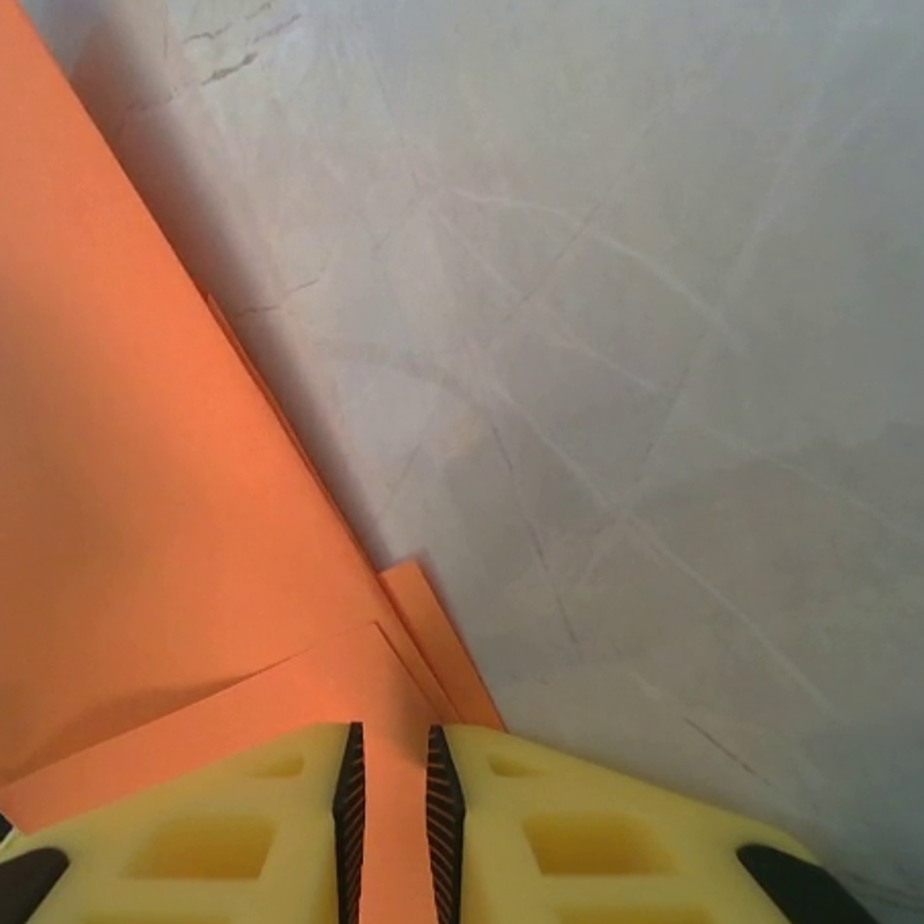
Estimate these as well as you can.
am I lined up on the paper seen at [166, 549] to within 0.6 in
nope
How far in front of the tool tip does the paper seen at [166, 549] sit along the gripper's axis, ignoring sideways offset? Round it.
0.03 m
